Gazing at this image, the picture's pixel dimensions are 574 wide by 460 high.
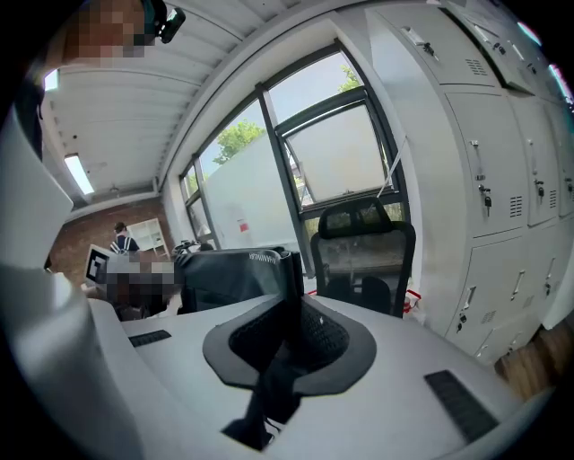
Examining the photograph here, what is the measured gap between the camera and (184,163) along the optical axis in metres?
2.13

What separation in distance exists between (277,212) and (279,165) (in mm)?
483

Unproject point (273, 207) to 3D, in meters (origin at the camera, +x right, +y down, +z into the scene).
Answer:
(-0.197, -0.234, 1.450)

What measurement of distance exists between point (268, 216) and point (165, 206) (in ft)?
10.63

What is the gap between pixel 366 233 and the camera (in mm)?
594

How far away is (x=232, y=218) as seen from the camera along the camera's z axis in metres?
1.04

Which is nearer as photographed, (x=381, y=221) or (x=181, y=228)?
(x=381, y=221)

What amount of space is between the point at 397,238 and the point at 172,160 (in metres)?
3.34

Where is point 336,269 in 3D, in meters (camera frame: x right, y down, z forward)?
(0.236, 0.210, 0.664)

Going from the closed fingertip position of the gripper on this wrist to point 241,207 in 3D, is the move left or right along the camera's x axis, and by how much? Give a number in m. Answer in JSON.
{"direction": "left", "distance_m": 0.417}

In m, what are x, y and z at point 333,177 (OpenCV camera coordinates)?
(0.402, -0.490, 1.220)

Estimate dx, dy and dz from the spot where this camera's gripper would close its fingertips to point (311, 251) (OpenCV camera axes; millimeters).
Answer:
(126, 78, 667)

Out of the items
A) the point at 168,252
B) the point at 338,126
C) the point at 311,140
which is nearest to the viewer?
the point at 338,126

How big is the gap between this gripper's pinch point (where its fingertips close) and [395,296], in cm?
60.8

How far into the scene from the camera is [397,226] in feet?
1.65

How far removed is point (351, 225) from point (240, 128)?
1.70 metres

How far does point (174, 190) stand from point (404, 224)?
12.039 ft

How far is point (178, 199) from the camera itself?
242.8cm

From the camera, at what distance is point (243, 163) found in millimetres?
1502

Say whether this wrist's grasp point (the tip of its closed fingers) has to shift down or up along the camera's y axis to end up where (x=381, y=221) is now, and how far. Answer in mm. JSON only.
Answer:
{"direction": "up", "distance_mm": 84}

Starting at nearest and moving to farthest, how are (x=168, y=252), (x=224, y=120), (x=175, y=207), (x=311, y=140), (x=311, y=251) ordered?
1. (x=311, y=251)
2. (x=311, y=140)
3. (x=224, y=120)
4. (x=175, y=207)
5. (x=168, y=252)

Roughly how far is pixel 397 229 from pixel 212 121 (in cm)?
229.2

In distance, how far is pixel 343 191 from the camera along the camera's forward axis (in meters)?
1.24

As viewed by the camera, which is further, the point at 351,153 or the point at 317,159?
the point at 317,159

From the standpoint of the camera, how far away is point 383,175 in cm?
101.7

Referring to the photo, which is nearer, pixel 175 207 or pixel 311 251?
pixel 311 251

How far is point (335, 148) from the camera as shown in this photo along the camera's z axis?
3.543 feet
